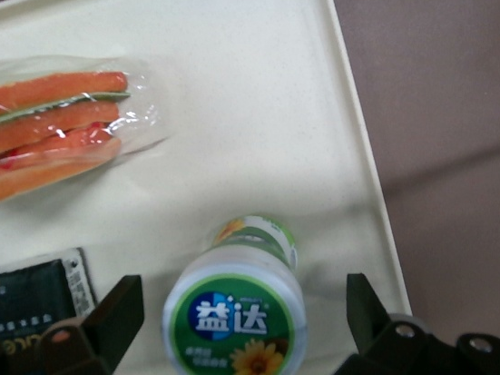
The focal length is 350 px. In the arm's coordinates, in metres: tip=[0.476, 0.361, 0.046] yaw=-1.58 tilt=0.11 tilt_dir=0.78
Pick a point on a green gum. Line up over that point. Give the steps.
Green gum: pixel (236, 303)
Spot straight below the gripper: (247, 277)
Error right in the picture ~ 0.001 m
Error up in the picture ~ 0.003 m
Picture right, in the arm's axes = (cos(yaw), sin(yaw)) = (cos(-1.58), sin(-1.58)) = (-0.009, -1.000)
Picture up, in the arm's axes = (-sin(yaw), cos(yaw)) = (1.000, -0.009)
Move = error right * picture right + error up * picture up = 0.001 * (-0.009, -1.000) + 0.003 * (1.000, -0.009) = (0.003, -0.001) m
Target = tip + move = (0.476, 0.361) + (0.003, -0.001) = (0.479, 0.360) m
Length of the move = sqrt(0.003**2 + (-0.001)**2) = 0.003 m
Lined up to begin with (within 0.02 m)? 0.003 < 0.02, so yes
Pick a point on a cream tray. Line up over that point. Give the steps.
Cream tray: pixel (248, 75)
Spot straight below the gripper: (247, 277)
Error right in the picture ~ -0.005 m
Error up in the picture ~ 0.098 m
Picture right, in the arm's axes = (cos(yaw), sin(yaw)) = (cos(-1.58), sin(-1.58)) = (-0.009, -1.000)
Picture up, in the arm's axes = (-sin(yaw), cos(yaw)) = (1.000, -0.009)
Move = error right * picture right + error up * picture up = -0.005 * (-0.009, -1.000) + 0.098 * (1.000, -0.009) = (0.098, 0.004) m
Target = tip + move = (0.476, 0.361) + (0.098, 0.004) = (0.574, 0.365) m
Length of the move = sqrt(0.098**2 + 0.004**2) = 0.098 m
Lined up to begin with (within 0.02 m)? 0.098 >= 0.02, so no
